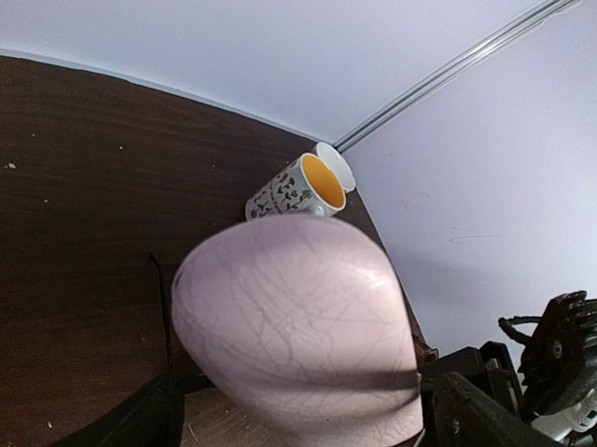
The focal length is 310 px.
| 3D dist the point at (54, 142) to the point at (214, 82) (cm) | 31.5 |
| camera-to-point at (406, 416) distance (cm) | 9.9 |
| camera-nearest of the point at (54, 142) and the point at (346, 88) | point at (54, 142) |
